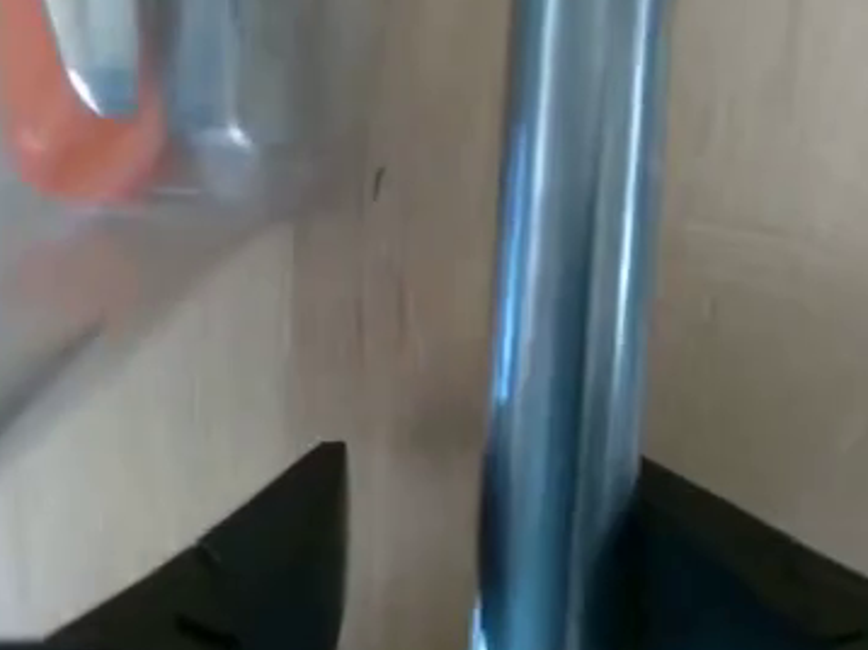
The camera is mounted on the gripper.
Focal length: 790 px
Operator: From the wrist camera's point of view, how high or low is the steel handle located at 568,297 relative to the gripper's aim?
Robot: 31 mm up
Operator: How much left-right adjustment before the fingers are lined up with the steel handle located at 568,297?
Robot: 6 mm to the right
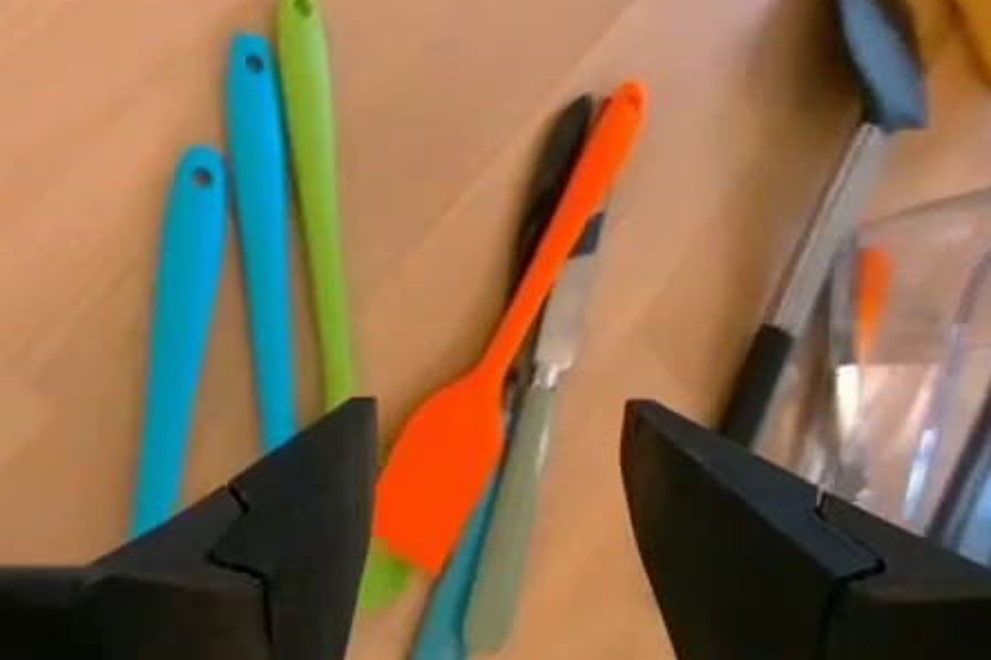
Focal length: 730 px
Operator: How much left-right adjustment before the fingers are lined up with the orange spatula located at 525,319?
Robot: 24 mm to the right
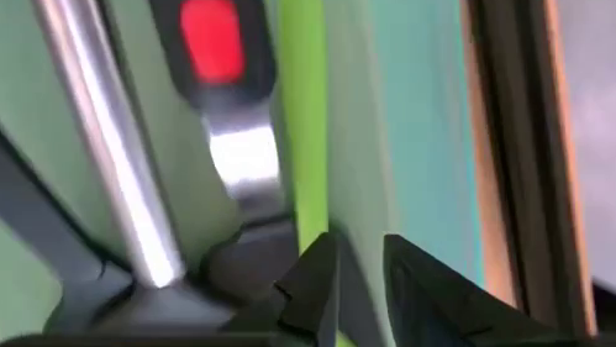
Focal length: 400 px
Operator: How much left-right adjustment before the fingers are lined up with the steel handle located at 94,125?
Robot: 72 mm to the left
